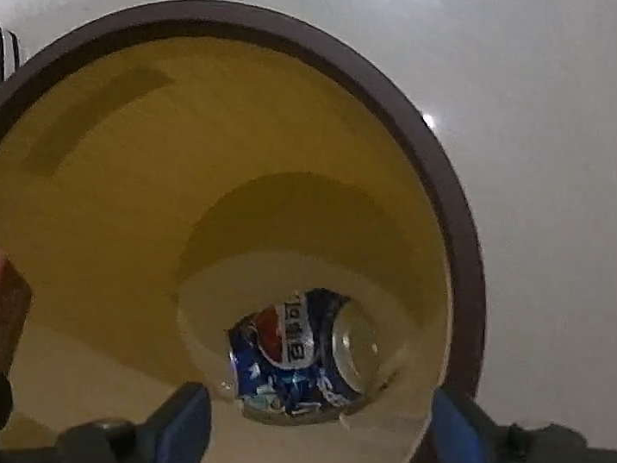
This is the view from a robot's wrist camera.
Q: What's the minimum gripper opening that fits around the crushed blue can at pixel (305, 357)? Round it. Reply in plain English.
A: 0.10 m, roughly.
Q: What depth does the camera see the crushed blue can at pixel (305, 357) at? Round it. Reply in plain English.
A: It's roughly 0.44 m from the lens.
